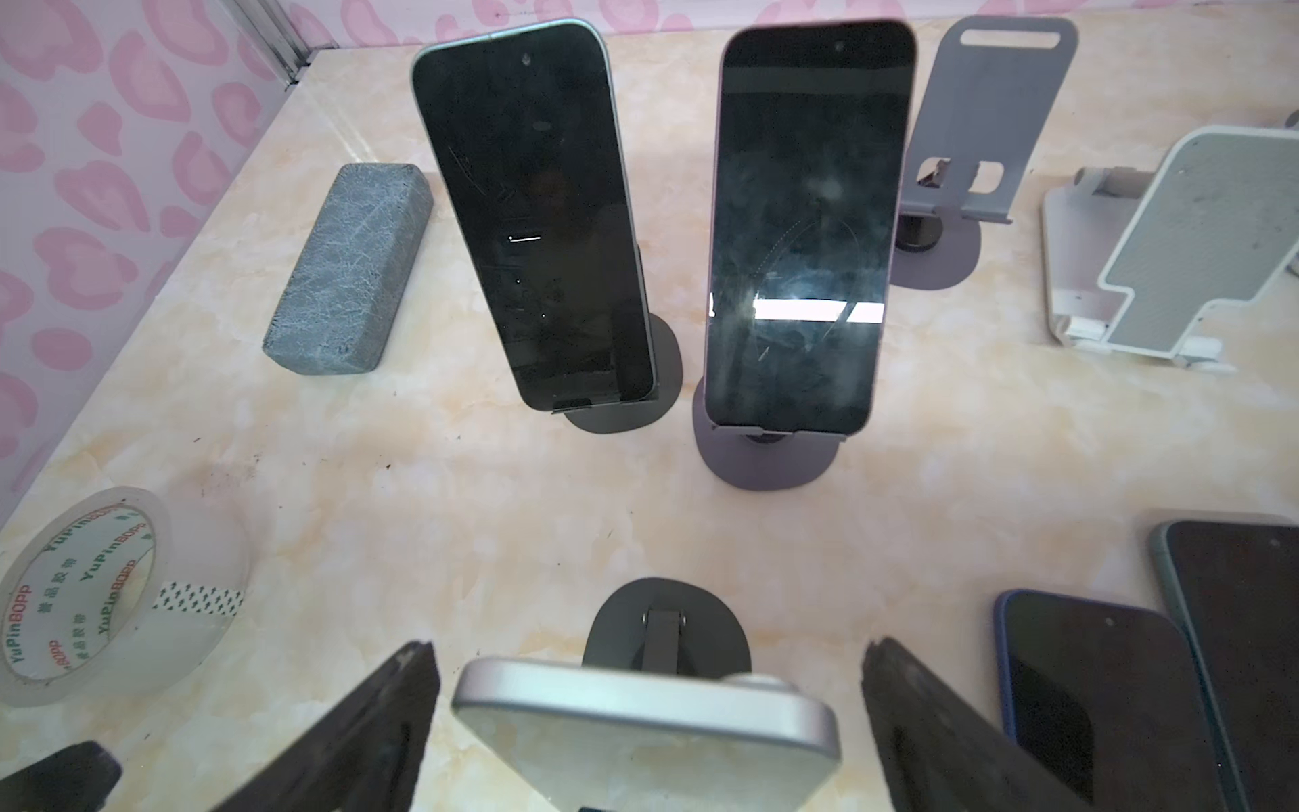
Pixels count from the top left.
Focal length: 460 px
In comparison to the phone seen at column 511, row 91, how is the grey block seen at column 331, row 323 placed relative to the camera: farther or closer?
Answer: farther
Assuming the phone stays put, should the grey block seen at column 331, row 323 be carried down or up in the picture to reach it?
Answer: up
